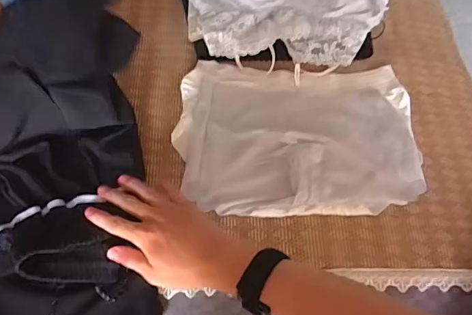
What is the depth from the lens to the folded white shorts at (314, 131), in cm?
60.6
